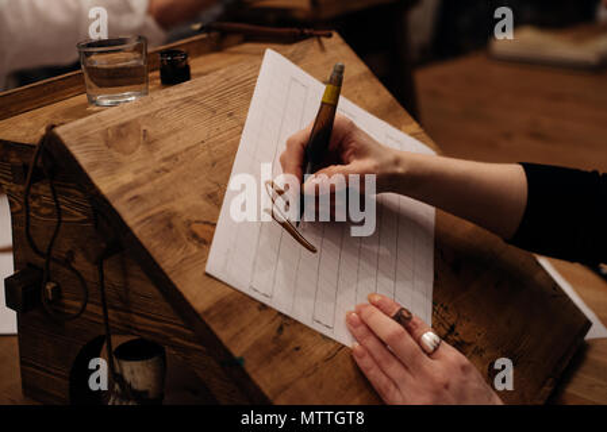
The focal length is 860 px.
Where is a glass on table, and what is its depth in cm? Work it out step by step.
Position in the image: (114, 69)
Opposite edges: (99, 105), (131, 37)
Size in the image = sqrt((131 - 99)^2 + (105 - 37)^2) = 75 px
True size: about 9.0 cm
Depth = focal length * true size / size in the image = 860 * 9.0 / 75 = 103.2 cm
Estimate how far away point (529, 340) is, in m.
1.014
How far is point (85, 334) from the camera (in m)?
1.016
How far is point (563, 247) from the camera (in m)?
1.062
